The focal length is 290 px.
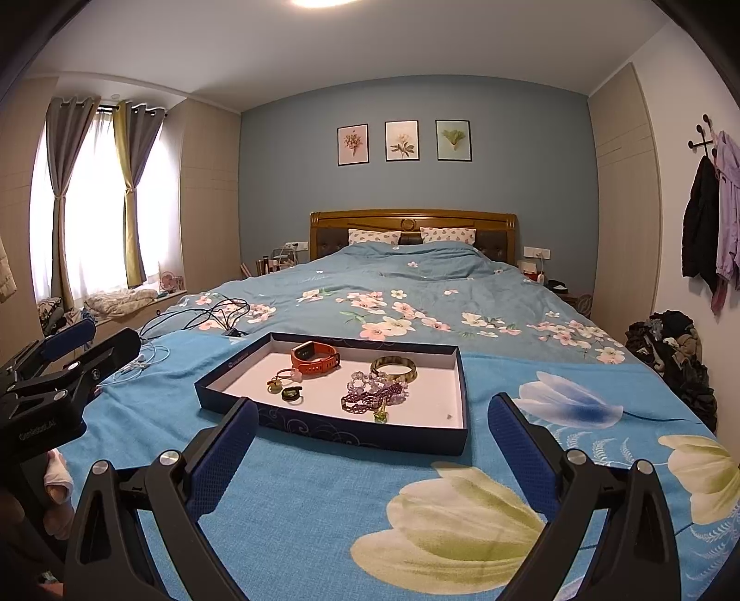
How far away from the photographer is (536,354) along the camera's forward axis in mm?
589

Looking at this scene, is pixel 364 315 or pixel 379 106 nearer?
pixel 364 315

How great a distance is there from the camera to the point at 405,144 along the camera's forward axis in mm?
2099

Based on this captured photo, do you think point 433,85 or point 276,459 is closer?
point 276,459

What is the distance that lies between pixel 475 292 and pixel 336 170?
1.853m

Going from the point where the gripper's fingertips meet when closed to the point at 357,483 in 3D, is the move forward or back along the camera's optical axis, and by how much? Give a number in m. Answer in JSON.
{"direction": "forward", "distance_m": 0.073}

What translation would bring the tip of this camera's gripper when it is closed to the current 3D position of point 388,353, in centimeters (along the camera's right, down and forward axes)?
(2.4, 1.1, 27.8)

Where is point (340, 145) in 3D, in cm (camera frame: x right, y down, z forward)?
(-28.3, -160.0, 223.8)

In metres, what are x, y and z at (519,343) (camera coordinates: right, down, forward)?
(0.377, 0.059, 0.653)

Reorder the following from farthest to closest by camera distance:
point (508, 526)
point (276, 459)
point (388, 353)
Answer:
point (388, 353) → point (276, 459) → point (508, 526)

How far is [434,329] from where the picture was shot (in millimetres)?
718

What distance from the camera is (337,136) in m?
2.214

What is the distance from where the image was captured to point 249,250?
2824 mm

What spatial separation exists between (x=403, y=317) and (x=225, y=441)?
70.3cm

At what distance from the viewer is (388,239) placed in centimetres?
218.8

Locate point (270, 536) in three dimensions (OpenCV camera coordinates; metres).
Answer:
(-0.070, 0.151, 0.145)

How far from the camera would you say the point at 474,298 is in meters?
1.125

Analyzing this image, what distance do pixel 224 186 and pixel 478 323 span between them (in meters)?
2.799

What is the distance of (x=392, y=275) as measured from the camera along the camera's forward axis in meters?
1.435

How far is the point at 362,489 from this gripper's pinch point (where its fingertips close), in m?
0.118

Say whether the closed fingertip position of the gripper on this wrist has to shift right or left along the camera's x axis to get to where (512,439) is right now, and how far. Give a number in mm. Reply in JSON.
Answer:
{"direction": "right", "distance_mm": 48}

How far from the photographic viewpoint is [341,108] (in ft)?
6.936

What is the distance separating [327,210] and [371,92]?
4.083ft

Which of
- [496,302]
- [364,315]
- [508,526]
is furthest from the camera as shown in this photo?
[496,302]

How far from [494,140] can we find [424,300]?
187.2 centimetres

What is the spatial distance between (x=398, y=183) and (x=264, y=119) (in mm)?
1686

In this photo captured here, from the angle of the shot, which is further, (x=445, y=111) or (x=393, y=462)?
(x=445, y=111)
